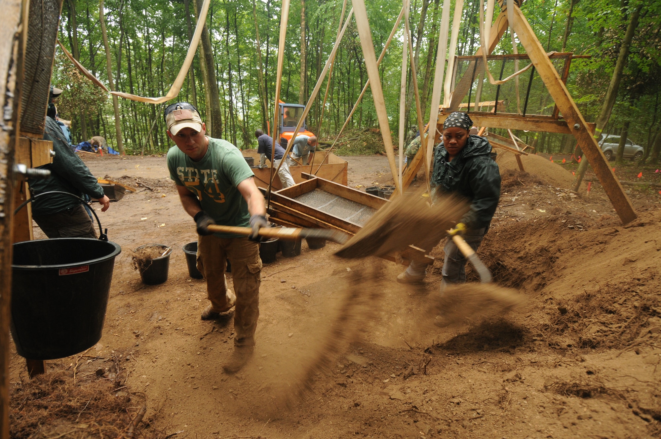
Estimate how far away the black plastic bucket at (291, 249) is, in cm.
512.1
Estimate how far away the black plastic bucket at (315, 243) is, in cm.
544.5
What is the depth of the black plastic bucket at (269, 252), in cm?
484.0
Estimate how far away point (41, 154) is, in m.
2.117
